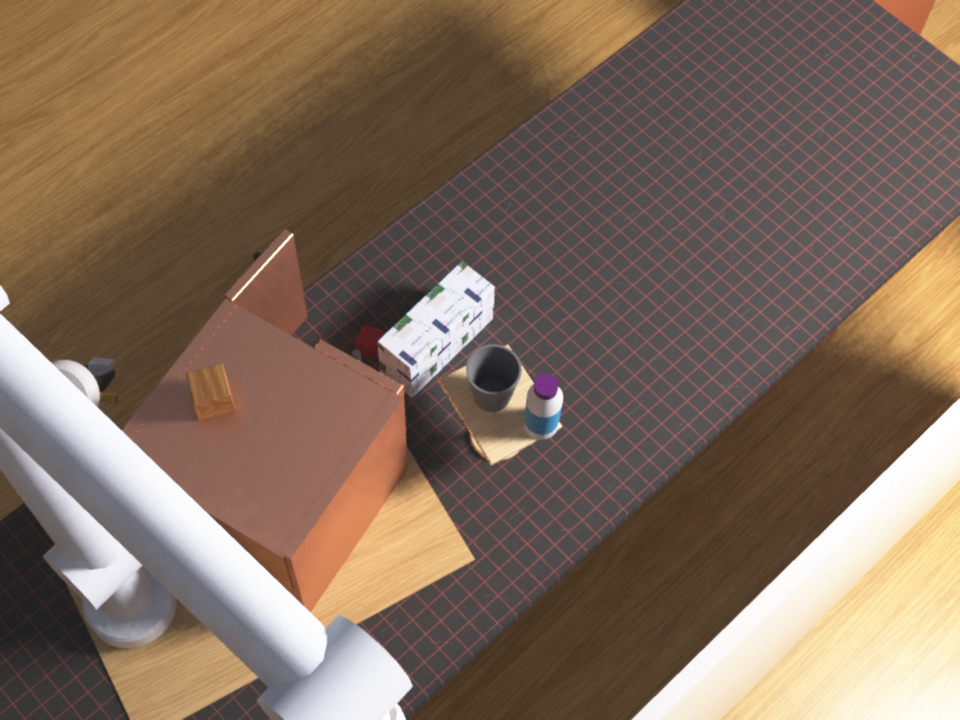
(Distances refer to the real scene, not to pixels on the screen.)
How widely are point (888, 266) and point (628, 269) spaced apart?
382 millimetres

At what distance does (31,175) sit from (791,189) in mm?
1644

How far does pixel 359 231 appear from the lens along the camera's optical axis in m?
2.998

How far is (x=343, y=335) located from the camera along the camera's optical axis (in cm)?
206.7

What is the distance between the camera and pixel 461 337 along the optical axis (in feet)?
6.650

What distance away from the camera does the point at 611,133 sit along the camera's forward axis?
2235 mm

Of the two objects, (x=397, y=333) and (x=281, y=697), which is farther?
(x=397, y=333)

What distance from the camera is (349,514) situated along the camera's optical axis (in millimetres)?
1813

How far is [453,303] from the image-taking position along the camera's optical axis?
198.8cm

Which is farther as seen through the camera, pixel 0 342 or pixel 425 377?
pixel 425 377

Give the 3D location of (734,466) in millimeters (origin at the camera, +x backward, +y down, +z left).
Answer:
(-2779, 203, -485)

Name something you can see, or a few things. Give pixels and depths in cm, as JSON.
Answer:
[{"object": "cube", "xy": [369, 341], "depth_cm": 202.8}]

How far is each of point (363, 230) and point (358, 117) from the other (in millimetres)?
285

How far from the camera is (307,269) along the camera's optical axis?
116.33 inches

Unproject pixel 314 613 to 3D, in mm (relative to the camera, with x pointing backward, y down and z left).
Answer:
(-1880, 326, 213)

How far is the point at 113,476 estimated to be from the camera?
117.7cm

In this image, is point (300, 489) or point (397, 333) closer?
point (300, 489)

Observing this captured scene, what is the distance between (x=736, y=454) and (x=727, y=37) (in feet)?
2.762
